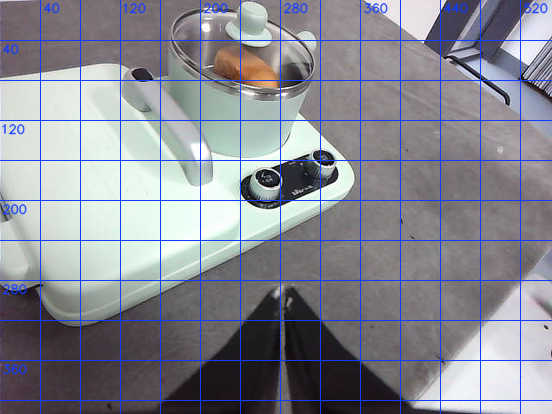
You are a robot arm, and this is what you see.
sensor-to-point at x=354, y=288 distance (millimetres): 441
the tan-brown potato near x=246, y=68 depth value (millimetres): 417
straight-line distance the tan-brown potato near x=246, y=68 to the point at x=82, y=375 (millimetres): 324
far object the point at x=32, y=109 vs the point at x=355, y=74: point at x=355, y=74
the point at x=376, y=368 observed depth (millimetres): 386
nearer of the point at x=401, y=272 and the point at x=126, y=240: point at x=126, y=240
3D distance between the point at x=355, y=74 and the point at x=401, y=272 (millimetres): 444
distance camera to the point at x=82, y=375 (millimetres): 316
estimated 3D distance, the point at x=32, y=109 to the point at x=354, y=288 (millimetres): 370
